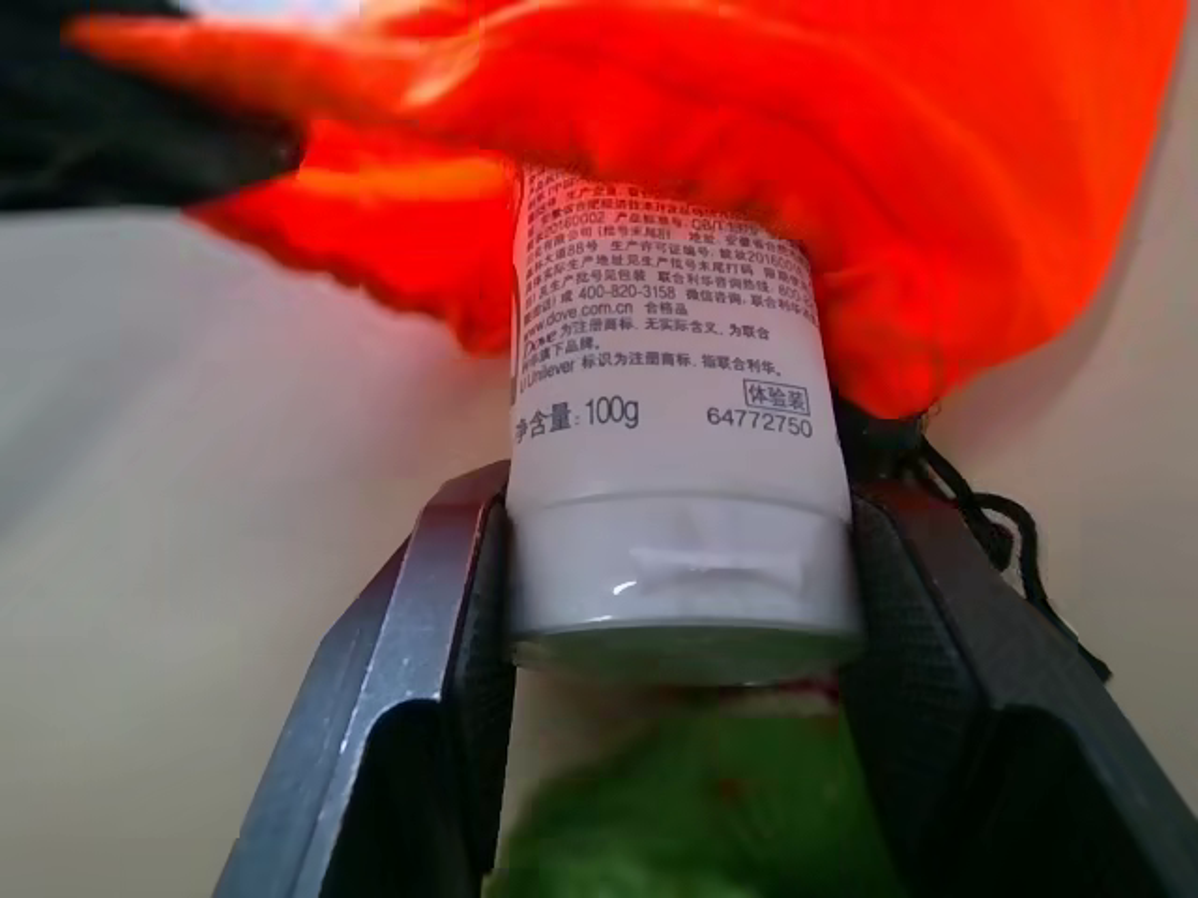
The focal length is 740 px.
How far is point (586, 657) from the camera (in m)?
0.078
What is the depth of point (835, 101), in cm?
7.6
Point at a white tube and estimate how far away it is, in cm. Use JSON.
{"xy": [680, 491], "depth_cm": 7.1}
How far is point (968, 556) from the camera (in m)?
0.069
